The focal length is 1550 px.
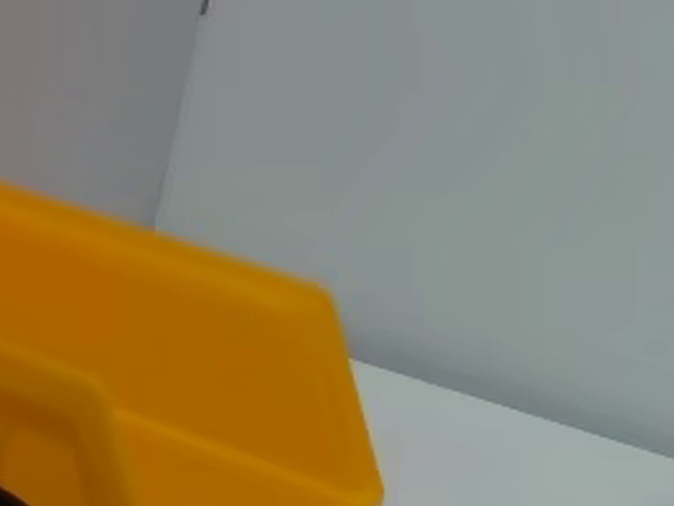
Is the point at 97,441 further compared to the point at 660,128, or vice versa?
the point at 660,128

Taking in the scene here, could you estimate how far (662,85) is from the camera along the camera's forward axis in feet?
2.606

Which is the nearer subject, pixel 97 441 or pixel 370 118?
pixel 97 441

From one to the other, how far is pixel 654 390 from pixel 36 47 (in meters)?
0.365

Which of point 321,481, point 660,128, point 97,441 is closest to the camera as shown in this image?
point 97,441

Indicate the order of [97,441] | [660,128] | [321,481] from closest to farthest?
[97,441], [321,481], [660,128]

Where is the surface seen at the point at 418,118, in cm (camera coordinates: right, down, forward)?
(4.4, -7.4, 84.2)

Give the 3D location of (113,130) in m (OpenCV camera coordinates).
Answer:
(-0.115, -0.064, 0.814)

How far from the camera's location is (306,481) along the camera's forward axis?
19.88 inches

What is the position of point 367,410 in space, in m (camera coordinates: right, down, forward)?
(0.015, 0.079, 0.777)

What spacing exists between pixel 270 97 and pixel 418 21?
9.6 centimetres

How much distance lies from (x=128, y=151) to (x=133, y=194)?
33 mm

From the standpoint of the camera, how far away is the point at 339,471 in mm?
502

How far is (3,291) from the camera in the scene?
1.761ft

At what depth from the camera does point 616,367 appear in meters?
0.829

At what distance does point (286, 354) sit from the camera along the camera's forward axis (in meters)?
0.502

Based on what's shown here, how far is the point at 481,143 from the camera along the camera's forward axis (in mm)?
833

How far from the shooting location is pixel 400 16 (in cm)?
83.4

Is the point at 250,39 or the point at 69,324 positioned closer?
the point at 69,324

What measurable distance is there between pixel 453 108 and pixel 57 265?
0.353 metres

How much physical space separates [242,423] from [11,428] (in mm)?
132

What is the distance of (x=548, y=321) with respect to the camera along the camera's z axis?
2.749ft

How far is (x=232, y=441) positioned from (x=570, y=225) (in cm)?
35.7
